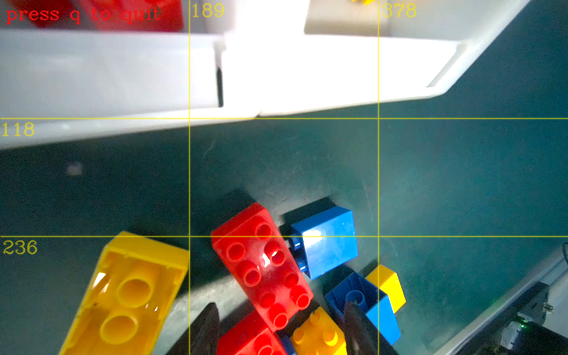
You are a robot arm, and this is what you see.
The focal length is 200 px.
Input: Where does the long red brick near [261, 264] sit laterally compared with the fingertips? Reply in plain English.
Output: Approximately 1.0 cm to the left.
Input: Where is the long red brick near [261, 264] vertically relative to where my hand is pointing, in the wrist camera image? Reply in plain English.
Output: It's 0.5 cm up.
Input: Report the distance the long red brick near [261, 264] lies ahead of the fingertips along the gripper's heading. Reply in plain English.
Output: 1.9 cm or so.
